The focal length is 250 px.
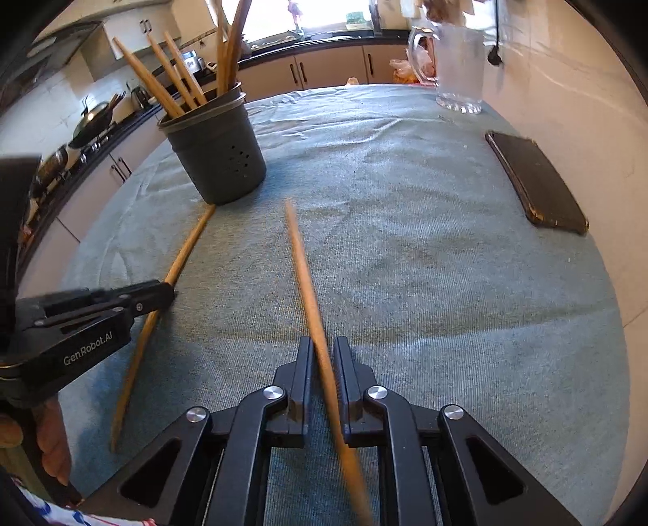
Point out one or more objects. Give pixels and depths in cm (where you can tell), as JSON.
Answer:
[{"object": "dark phone", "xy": [538, 186]}, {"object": "grey-green cloth", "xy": [406, 242], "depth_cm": 15.8}, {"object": "glass jug", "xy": [458, 68]}]

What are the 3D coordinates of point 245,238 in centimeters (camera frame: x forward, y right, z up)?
(18.8, -5.9, 3.2)

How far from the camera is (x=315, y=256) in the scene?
165mm

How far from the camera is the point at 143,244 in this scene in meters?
0.220

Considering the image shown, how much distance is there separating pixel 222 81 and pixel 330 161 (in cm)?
13.4

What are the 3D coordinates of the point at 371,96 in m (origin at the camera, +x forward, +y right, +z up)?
(0.331, 0.088, 0.311)

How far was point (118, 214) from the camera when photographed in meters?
0.286

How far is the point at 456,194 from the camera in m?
0.175

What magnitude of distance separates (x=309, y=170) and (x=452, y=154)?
0.495 feet

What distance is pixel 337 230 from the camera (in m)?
0.175

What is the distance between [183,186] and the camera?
26.6 centimetres

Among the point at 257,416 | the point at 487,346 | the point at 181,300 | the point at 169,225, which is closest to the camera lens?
the point at 257,416

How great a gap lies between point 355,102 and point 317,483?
0.449 m

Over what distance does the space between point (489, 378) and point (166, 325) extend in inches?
8.32

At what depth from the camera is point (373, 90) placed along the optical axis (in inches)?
13.83

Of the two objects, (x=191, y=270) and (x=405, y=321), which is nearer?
(x=405, y=321)

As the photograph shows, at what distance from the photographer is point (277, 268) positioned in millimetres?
166

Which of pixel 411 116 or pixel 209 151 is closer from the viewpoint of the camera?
pixel 209 151
